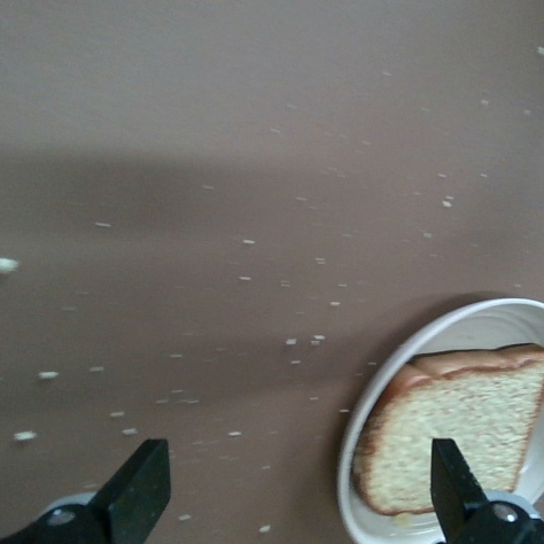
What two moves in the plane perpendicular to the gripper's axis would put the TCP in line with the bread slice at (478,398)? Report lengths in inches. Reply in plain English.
Shift 4 inches to the right and 1 inch down.

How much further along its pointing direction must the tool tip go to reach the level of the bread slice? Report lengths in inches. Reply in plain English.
5 inches from the fingertips.

